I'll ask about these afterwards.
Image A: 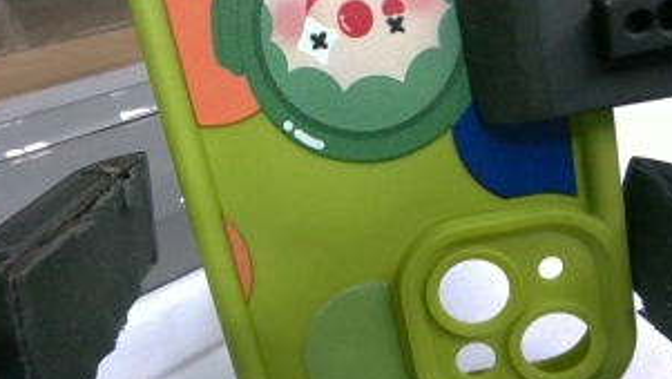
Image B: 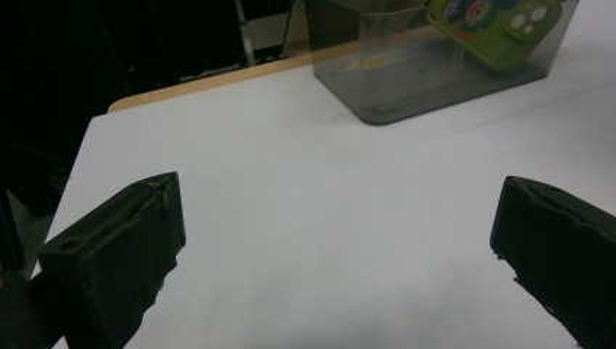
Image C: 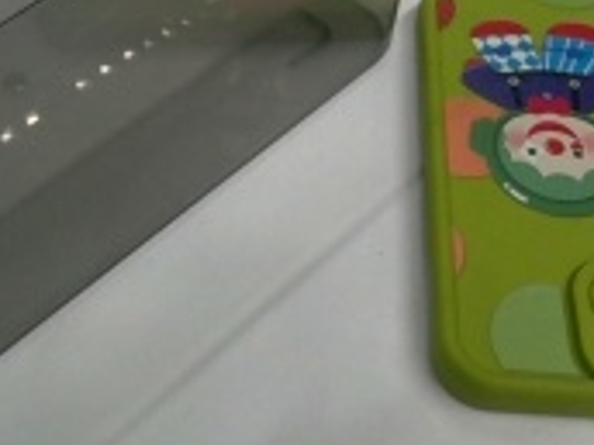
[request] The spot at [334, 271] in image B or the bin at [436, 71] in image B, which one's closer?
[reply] The spot at [334, 271] in image B.
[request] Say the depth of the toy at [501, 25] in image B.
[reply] Approx. 276 millimeters.
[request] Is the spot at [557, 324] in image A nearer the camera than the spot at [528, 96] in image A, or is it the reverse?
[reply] The spot at [528, 96] in image A.
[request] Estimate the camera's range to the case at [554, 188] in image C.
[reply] Approx. 223 millimeters.
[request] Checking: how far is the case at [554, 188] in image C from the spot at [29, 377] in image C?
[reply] Approx. 156 millimeters.
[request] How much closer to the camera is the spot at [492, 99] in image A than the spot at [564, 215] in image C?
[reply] 151 millimeters.
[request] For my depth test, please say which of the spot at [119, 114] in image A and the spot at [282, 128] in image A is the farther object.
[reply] The spot at [119, 114] in image A.
